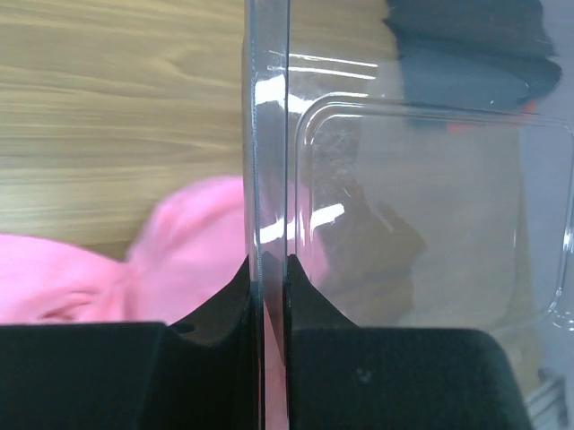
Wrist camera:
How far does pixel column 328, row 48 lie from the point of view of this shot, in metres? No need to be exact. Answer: 0.19 m.
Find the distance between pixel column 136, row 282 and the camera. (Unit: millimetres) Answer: 236 mm.
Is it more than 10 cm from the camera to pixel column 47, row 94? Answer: Yes.
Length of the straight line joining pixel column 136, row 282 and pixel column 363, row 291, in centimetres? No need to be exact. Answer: 15 cm.
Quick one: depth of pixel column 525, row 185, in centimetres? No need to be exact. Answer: 24 cm.
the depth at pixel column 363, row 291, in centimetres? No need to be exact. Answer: 21 cm.
